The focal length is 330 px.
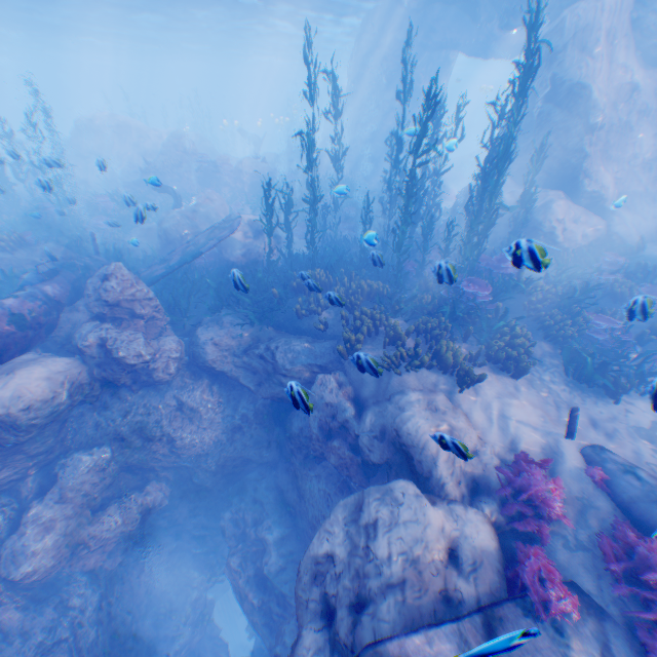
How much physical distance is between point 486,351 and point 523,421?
7.94 ft

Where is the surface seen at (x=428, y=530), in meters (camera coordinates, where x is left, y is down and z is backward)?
(-1.73, 3.48, -5.67)

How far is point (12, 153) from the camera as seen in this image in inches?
445

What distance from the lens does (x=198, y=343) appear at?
34.2 ft

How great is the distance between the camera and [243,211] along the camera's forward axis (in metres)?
21.7

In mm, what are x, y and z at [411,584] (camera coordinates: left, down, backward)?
(-1311, 4063, -5211)

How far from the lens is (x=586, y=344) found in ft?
35.1

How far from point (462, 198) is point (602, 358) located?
11.3 meters

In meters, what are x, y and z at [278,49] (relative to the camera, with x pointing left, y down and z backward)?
(6.50, -36.40, -42.91)

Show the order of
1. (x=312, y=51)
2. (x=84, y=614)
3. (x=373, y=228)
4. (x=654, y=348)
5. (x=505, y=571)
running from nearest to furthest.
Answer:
(x=505, y=571) → (x=84, y=614) → (x=654, y=348) → (x=373, y=228) → (x=312, y=51)

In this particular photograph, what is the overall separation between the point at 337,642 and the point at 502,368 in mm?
7345

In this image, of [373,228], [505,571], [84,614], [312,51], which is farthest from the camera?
[312,51]

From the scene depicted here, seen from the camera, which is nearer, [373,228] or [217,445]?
[217,445]

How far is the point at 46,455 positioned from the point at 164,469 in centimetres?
328

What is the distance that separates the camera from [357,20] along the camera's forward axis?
2800 cm

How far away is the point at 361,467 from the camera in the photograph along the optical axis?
857cm

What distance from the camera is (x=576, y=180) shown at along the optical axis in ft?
47.2

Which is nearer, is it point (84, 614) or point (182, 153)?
point (84, 614)

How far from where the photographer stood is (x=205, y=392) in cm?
1062

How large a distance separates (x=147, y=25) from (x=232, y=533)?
44.2 meters

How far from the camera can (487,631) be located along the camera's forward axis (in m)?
4.40

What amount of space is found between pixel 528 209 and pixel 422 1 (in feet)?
50.8

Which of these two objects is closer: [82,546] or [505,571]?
[505,571]
